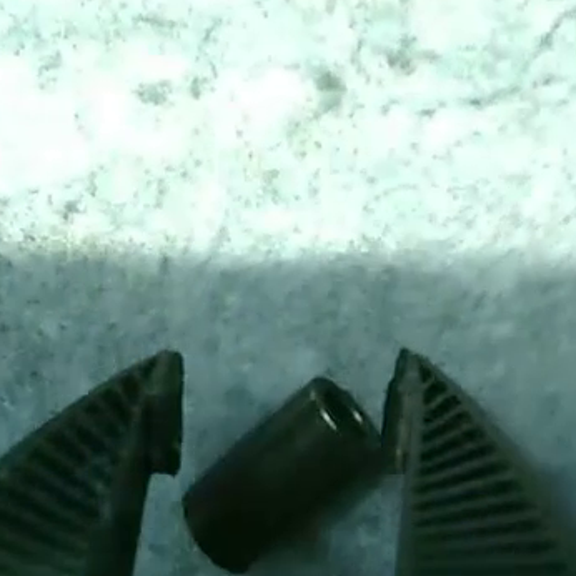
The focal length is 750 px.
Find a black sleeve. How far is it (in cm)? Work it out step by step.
Pixel: (280, 471)
Edges: (193, 540), (364, 412)
Span in pixels = √((364 - 193)² + (540 - 412)²) = 214 px
Real span ≈ 3.8 cm
Depth = focal length × real span / span in pixels = 750 × 3.8 / 214 = 13.3 cm
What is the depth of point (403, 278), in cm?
13.3
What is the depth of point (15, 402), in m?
0.16
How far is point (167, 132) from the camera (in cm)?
14.5
